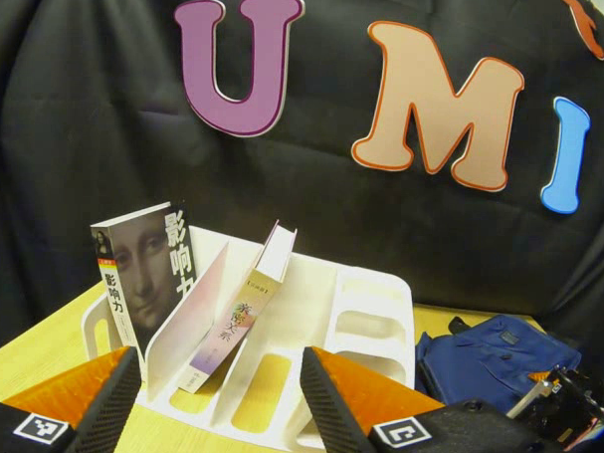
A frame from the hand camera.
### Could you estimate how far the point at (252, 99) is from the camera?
531 mm

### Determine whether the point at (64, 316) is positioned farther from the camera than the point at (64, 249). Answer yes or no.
no

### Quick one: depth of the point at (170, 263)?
378 mm

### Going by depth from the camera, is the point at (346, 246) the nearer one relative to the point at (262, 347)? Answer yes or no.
no

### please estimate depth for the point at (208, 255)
454 mm

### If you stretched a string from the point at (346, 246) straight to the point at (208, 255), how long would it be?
307 mm

